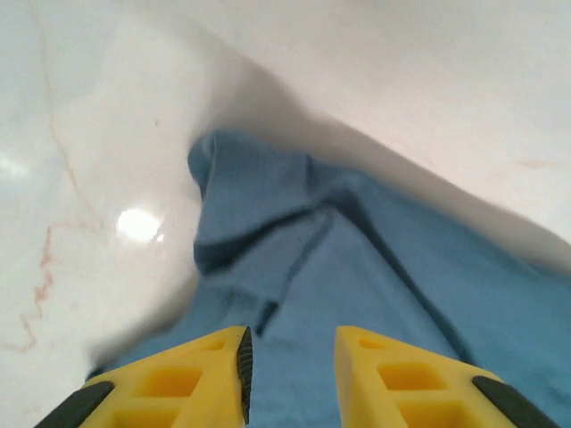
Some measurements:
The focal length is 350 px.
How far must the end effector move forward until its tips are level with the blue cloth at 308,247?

approximately 67mm

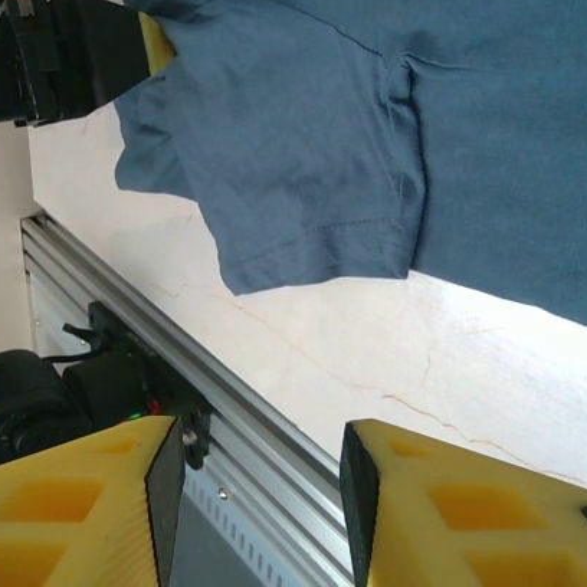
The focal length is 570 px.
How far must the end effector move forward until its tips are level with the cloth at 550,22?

approximately 135mm

